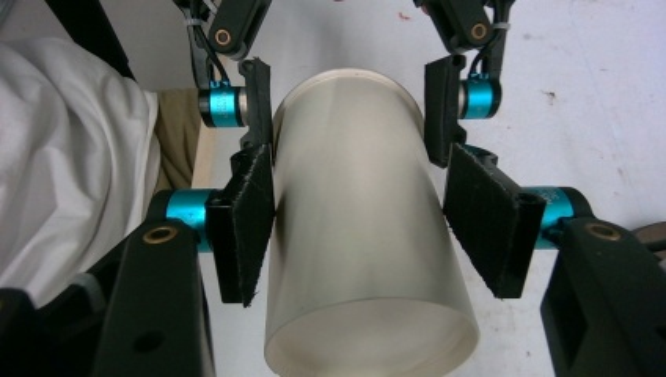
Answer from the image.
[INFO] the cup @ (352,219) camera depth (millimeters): 80
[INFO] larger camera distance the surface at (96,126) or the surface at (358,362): surface at (96,126)
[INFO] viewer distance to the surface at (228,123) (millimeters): 134
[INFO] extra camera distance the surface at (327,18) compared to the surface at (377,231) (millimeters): 211
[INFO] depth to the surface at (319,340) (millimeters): 80
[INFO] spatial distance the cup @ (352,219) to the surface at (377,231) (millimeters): 7
